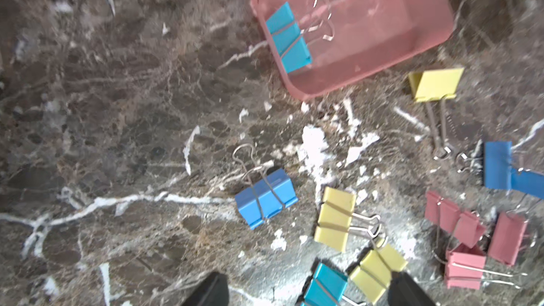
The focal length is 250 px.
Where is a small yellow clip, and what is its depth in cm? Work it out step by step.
Location: (433, 84)
Endpoints: (411, 87), (458, 83)
Span in pixels = √((458 - 411)² + (87 - 83)²) = 47 px
Physical span ≈ 5.4 cm
Distance = focal length · physical span / span in pixels = 250 · 5.4 / 47 = 28.7 cm
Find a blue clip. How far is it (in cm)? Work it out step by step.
Location: (283, 25)
Endpoints: (274, 43), (302, 31)
Span in pixels = √((302 - 274)² + (43 - 31)²) = 30 px
Physical span ≈ 2.9 cm
Distance = focal length · physical span / span in pixels = 250 · 2.9 / 30 = 24.2 cm
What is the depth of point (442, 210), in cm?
25.3
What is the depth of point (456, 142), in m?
0.292
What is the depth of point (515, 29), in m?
0.320
